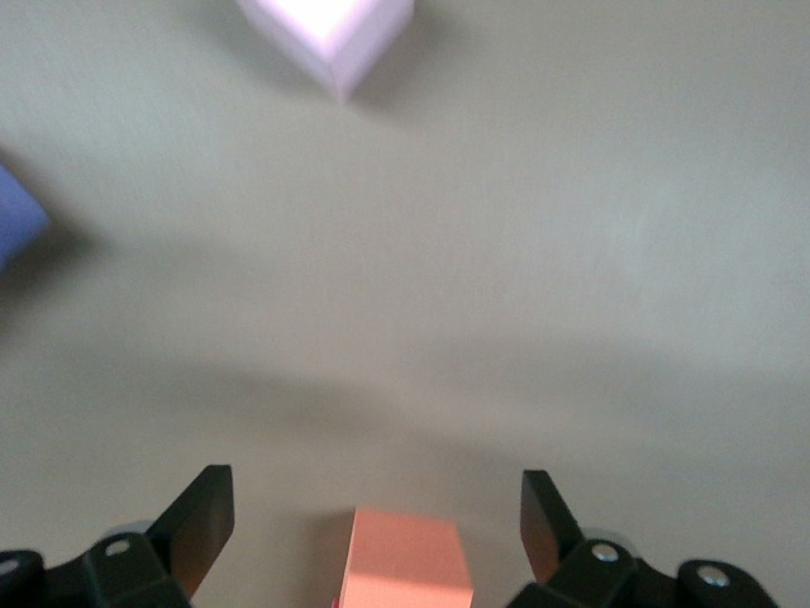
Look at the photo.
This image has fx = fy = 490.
Say whether the purple block at pixel x=23, y=218 is less than 0.4 m from the pincer tips.
Yes
Compute the distance along the gripper's forward axis from the finger tips to the orange block at pixel x=406, y=563.
0.071 m
Are you pointing at the orange block at pixel x=406, y=563 closely enough that the miss is under 0.039 m?
No
